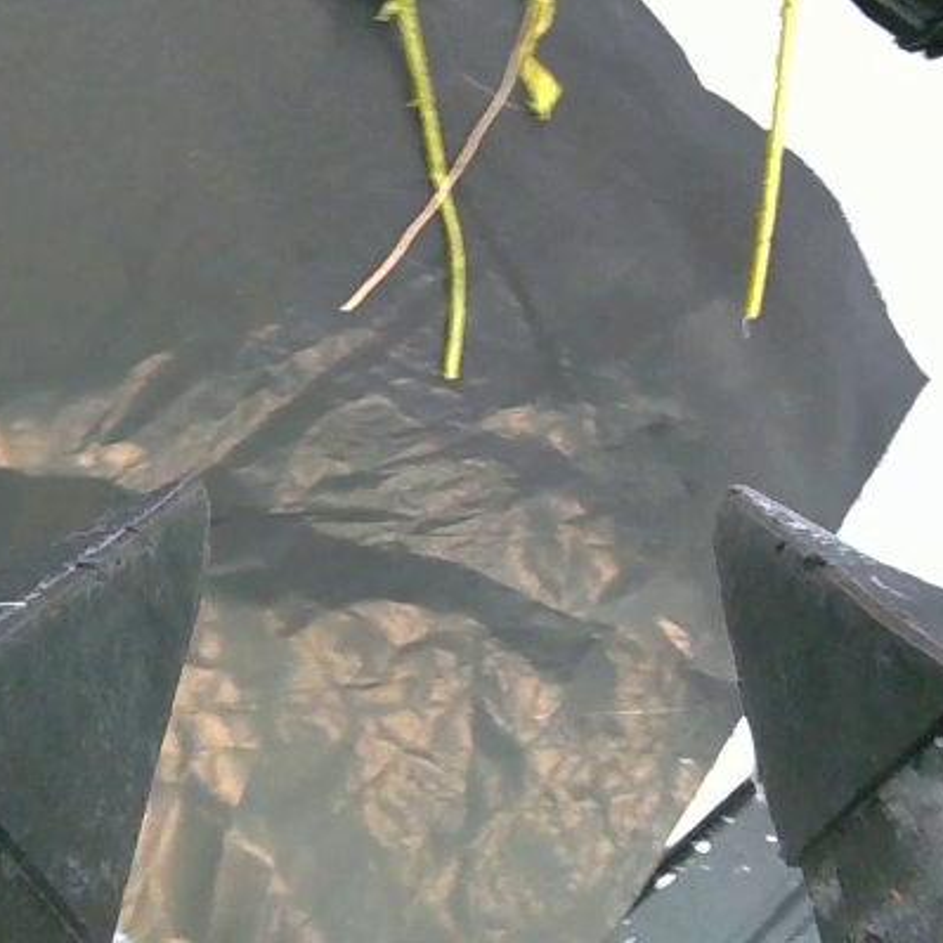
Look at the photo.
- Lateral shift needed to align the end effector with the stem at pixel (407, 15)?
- 0.032 meters to the left.
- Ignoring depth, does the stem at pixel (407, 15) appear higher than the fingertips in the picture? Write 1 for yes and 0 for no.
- 1.
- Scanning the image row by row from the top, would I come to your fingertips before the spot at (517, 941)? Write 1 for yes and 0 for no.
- 1.
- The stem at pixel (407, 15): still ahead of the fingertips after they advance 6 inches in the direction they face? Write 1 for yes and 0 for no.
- 1
